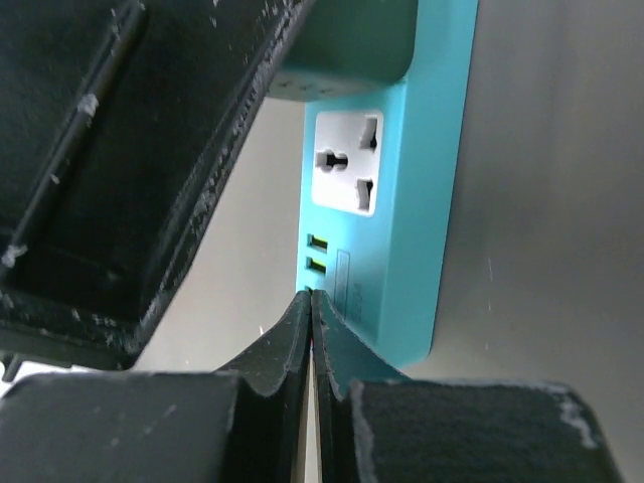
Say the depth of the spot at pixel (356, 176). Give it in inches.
5.2 in
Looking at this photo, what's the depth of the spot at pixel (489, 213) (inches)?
5.1 in
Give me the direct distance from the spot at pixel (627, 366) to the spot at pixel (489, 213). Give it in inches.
2.2 in
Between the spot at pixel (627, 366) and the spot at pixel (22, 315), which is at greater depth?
the spot at pixel (627, 366)
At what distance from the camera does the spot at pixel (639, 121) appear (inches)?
3.9 in
